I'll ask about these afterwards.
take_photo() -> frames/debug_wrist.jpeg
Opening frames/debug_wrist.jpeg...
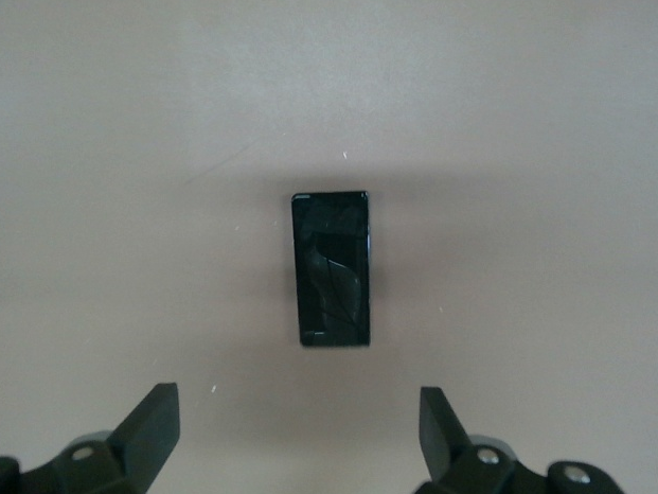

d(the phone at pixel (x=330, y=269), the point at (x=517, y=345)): 21.0 centimetres
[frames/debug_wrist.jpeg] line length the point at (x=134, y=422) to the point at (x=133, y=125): 31.9 centimetres
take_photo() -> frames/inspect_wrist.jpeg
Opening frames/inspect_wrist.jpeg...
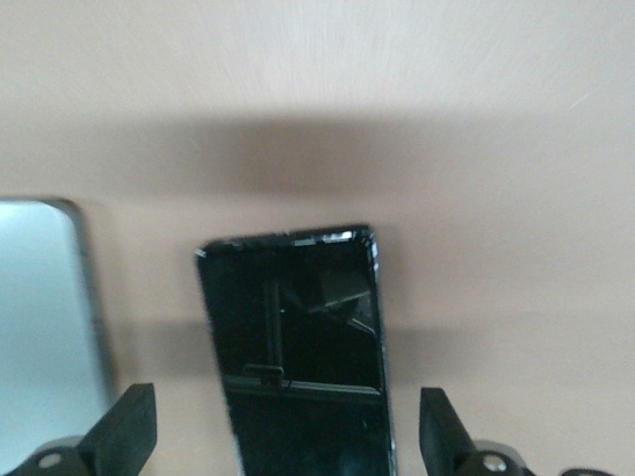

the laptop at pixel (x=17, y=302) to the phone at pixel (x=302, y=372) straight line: 12.0 centimetres
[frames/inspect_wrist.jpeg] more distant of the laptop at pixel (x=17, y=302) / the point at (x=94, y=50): the laptop at pixel (x=17, y=302)
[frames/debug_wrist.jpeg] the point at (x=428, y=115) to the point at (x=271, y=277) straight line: 21.2 centimetres
